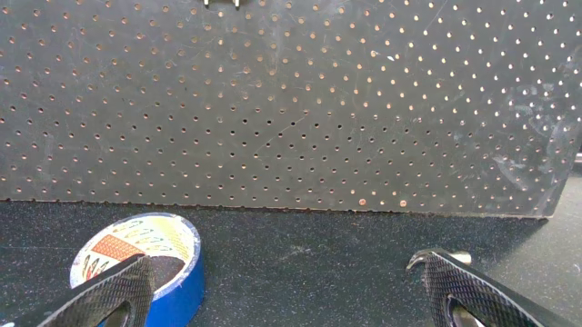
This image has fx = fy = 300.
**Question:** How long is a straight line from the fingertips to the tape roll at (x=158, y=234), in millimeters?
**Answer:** 208 millimeters away.

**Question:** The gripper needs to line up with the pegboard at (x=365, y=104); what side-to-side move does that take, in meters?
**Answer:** Estimate: 0.076 meters right.

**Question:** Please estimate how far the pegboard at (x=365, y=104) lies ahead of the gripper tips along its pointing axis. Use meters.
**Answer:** 0.239 meters forward.

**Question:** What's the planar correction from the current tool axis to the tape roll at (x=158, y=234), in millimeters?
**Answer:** Shift 121 millimeters left and 108 millimeters down.

